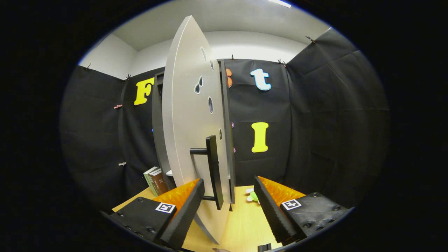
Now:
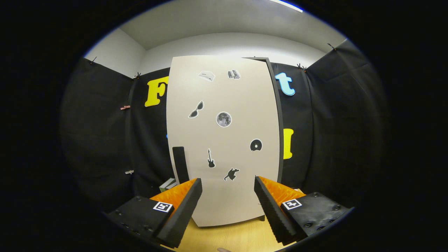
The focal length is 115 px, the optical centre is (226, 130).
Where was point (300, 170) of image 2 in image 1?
[279, 164]
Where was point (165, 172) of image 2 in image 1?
[152, 163]
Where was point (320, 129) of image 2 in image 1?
[298, 123]
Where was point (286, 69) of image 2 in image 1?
[264, 65]
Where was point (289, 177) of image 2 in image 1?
[267, 171]
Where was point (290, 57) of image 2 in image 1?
[271, 53]
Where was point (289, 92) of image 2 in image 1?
[264, 87]
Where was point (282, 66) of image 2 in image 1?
[260, 62]
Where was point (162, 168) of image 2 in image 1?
[150, 159]
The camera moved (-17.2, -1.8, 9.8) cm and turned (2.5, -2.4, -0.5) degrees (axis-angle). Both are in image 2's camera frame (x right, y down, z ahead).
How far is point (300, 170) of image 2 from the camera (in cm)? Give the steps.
In image 1: (279, 164)
Lens distortion: too large to triangulate
Depth by eye ≈ 96.8 cm
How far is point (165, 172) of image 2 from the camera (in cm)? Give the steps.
In image 1: (152, 163)
Lens distortion: too large to triangulate
Depth by eye ≈ 83.5 cm
